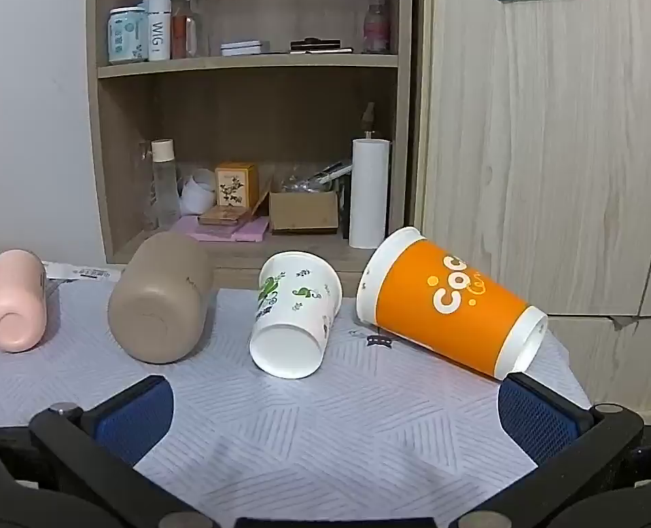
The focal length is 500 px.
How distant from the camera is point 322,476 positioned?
10.71 inches

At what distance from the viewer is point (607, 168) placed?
631 millimetres

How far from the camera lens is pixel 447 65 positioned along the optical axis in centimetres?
60.0

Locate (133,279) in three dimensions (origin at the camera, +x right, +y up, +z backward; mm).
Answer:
(-142, -11, -357)

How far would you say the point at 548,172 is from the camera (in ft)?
2.107

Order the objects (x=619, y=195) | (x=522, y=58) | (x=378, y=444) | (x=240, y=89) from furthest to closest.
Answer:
(x=240, y=89), (x=619, y=195), (x=522, y=58), (x=378, y=444)

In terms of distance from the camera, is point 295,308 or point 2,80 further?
point 2,80

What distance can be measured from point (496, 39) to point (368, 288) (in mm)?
405

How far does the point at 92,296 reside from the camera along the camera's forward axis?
0.468 meters

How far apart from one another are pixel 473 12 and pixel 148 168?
641 millimetres

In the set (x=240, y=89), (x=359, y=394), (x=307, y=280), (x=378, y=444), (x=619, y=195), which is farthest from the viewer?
(x=240, y=89)

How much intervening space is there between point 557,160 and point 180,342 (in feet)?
1.784

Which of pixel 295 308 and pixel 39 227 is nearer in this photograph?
pixel 295 308

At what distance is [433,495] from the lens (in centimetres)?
25.7

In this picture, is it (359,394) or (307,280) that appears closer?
(359,394)

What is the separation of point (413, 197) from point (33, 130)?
96.6 cm

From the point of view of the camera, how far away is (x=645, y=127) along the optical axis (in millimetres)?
602

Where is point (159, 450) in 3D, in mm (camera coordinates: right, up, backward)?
(-102, -114, -283)

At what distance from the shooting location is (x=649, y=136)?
60.5 cm

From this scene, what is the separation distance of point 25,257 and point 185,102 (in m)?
0.636

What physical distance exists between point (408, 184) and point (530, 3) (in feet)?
1.058

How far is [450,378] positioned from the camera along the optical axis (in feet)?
1.181

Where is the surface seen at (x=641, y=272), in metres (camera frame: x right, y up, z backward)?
(0.496, -0.013, -0.687)
